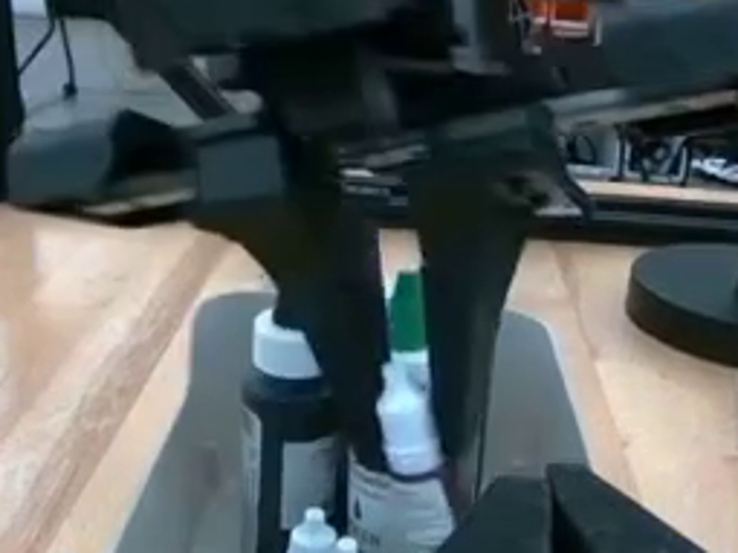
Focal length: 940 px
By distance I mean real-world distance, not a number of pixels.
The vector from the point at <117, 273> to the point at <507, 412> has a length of 335 mm.
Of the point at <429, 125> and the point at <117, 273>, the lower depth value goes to the point at <429, 125>.
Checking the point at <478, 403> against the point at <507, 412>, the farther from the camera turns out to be the point at <507, 412>.
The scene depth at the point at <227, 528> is 365 mm.
